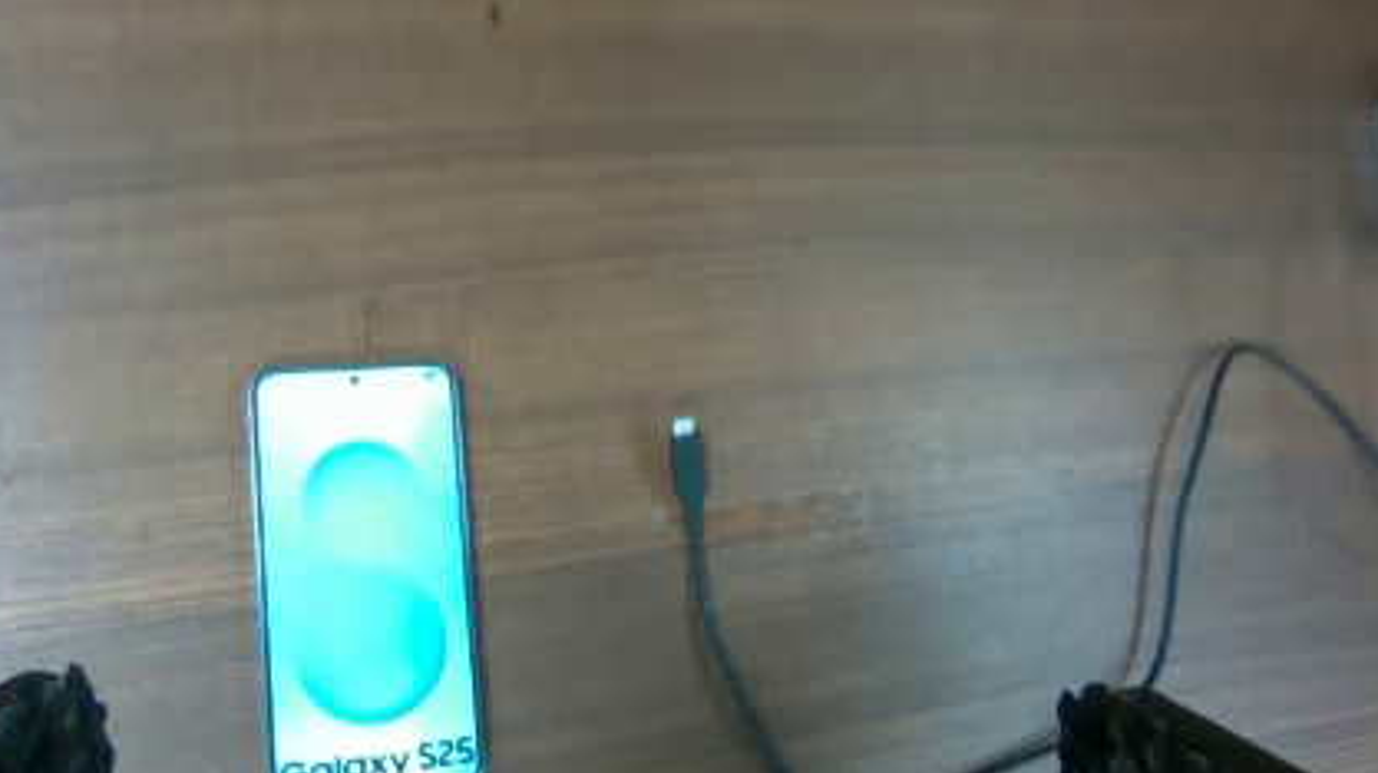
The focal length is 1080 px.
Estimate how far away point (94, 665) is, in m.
0.337
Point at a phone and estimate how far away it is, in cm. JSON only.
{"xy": [351, 427], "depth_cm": 36.5}
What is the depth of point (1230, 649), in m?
0.467
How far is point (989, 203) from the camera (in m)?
0.463
